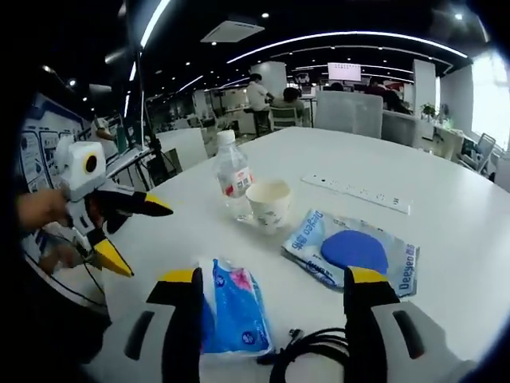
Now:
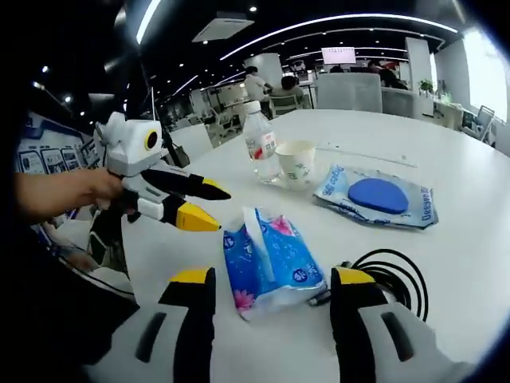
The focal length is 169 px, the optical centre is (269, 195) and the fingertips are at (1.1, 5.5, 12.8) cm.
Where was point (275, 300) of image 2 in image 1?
[220, 358]
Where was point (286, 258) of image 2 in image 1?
[237, 317]
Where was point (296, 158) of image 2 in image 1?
[267, 206]
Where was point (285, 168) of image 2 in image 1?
[255, 213]
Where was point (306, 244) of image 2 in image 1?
[263, 302]
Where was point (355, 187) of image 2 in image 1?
[331, 241]
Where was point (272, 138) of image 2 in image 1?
[245, 175]
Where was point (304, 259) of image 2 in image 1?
[255, 322]
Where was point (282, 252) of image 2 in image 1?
[234, 311]
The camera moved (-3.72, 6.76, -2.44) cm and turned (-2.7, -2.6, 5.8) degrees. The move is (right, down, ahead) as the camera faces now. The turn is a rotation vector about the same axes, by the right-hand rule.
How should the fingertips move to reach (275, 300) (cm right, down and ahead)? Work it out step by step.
In image 1: (220, 358)
Lens distortion: too large to triangulate
Estimated depth: about 14.8 cm
Right of the camera: about 0.6 cm
Down from the camera: about 10.7 cm
From the fingertips = (right, down, depth) - fingertips = (0.6, 10.7, 14.8) - (1.1, 5.5, 12.8) = (-0.5, 5.2, 2.0) cm
Between the fingers? no
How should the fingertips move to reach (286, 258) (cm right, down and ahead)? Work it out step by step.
In image 1: (237, 317)
Lens distortion: too large to triangulate
Estimated depth: about 18.8 cm
Right of the camera: about 2.0 cm
Down from the camera: about 7.4 cm
From the fingertips = (right, down, depth) - fingertips = (2.0, 7.4, 18.8) - (1.1, 5.5, 12.8) = (0.9, 1.9, 6.0) cm
Between the fingers? no
